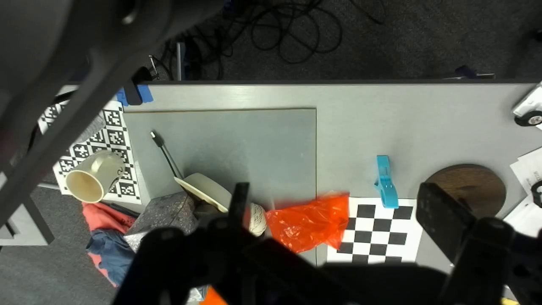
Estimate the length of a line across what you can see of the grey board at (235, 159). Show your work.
Actual size ≈ 41.9 cm
Opposite edges: (139, 162), (315, 158)
Size in the image = √((315 − 139)² + (162 − 158)²) = 176 px
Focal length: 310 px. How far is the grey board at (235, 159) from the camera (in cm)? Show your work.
Depth = focal length × actual size / size in the image = 310 × 41.9 / 176 = 73.8 cm
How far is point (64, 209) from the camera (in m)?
1.806
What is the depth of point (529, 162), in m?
0.607
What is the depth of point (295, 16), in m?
1.257
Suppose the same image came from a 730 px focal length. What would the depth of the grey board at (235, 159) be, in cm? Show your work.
Depth = focal length × actual size / size in the image = 730 × 41.9 / 176 = 173.8 cm
